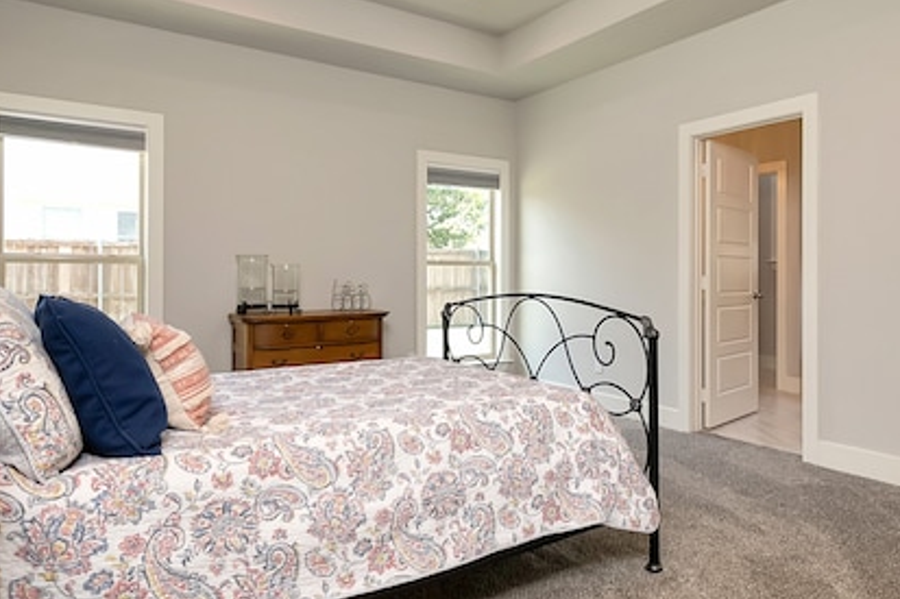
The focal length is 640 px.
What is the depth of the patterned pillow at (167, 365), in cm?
183.9
